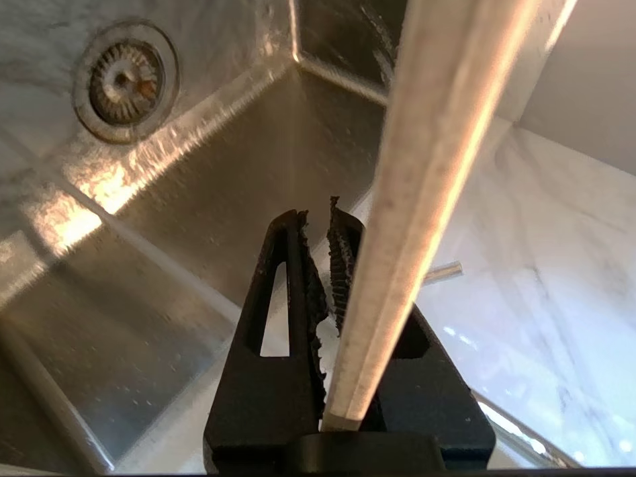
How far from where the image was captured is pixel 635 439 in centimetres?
43.6

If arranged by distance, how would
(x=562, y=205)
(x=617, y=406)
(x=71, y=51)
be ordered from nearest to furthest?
1. (x=71, y=51)
2. (x=617, y=406)
3. (x=562, y=205)

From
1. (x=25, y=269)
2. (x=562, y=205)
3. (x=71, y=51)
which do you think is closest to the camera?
(x=71, y=51)

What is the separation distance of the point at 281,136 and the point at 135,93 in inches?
6.69

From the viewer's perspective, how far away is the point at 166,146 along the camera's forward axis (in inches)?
18.21

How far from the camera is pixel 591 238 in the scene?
0.558m

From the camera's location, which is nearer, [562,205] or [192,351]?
[192,351]

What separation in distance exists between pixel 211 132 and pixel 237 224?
131 millimetres

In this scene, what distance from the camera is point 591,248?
55.1 cm

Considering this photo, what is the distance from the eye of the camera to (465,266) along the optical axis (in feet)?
1.735

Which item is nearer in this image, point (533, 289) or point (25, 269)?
point (25, 269)

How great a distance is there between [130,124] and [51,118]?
8.1cm

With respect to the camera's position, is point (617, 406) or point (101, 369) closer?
point (101, 369)

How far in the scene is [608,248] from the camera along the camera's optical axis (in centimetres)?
55.0

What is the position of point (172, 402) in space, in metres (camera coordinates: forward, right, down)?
(0.353, -0.124, 0.138)

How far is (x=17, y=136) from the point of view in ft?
1.077

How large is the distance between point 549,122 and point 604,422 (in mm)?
390

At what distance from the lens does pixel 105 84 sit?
0.373 meters

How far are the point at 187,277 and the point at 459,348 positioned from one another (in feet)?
0.977

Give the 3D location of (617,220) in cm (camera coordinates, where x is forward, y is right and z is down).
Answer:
(57.2, 37.0, -2.3)

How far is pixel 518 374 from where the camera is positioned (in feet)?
1.533

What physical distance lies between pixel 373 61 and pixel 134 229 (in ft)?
1.091

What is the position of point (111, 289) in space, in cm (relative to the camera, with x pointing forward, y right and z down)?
(40.3, -20.2, 4.9)
